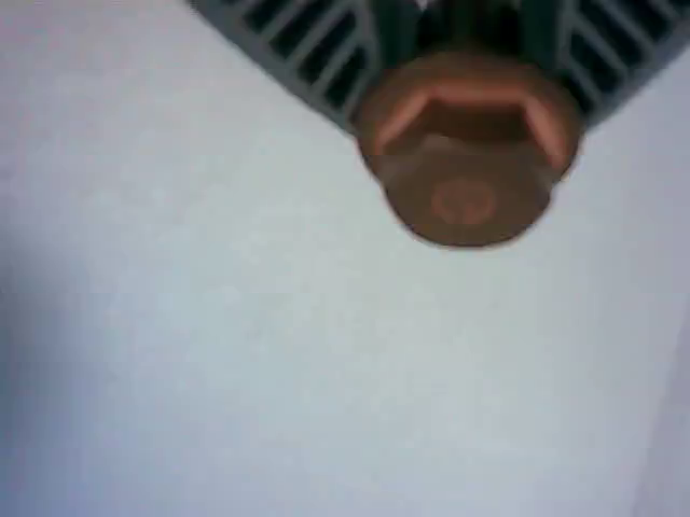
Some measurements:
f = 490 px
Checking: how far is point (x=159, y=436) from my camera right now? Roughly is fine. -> approx. 11 in
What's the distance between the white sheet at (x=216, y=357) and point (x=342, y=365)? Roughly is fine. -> approx. 3 in
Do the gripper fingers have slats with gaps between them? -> Yes, they do.
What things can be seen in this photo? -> A brown-orange rounded object, two dark slatted gripper fingers and a pale, plain surface are in view.
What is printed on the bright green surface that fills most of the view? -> The surface is not bright green but a pale whitish blue-grey, and no print can be seen on it.
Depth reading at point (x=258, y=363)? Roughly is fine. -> approx. 11 in
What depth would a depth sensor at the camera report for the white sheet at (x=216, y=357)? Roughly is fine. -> approx. 11 in
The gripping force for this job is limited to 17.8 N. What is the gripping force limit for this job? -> The gripping force limit is 17.8 N.
